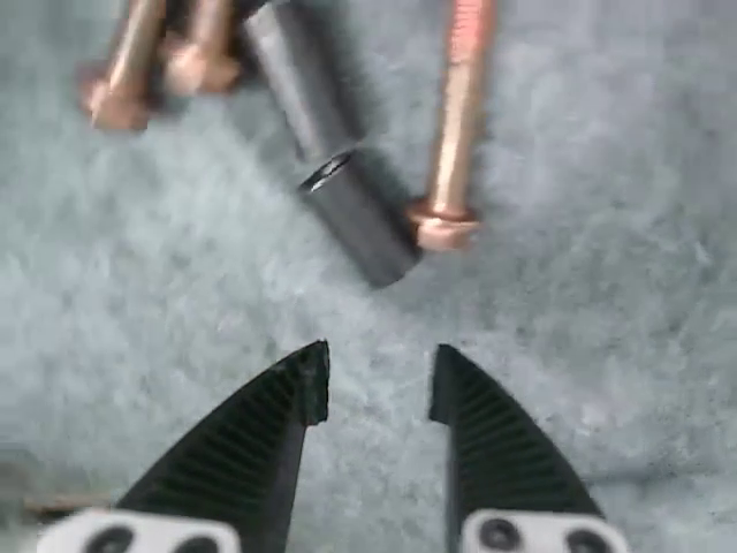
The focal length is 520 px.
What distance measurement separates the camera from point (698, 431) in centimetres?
17.7

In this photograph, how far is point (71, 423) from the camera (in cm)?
18.1

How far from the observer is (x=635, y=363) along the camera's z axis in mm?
166

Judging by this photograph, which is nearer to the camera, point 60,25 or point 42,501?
point 60,25

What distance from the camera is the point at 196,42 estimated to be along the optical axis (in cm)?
12.3

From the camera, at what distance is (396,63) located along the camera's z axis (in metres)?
0.13

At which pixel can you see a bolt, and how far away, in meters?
(455,128), 0.125 meters

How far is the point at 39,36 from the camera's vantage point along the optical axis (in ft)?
0.42

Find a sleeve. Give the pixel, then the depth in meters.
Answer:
[366, 230], 0.134 meters

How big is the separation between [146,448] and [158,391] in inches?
1.08

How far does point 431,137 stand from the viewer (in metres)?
0.14

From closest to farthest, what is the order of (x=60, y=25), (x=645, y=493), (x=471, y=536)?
(x=471, y=536), (x=60, y=25), (x=645, y=493)

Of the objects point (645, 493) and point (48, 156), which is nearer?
point (48, 156)

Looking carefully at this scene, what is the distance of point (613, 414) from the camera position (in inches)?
6.89

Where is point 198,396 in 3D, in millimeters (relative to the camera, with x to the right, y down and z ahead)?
(-62, 40, 175)

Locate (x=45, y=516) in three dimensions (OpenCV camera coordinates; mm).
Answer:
(-132, 94, 202)

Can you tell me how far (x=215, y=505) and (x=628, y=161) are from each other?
12.7 cm

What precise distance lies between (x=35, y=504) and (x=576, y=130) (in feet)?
0.76

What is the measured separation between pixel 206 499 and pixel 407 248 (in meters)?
0.08
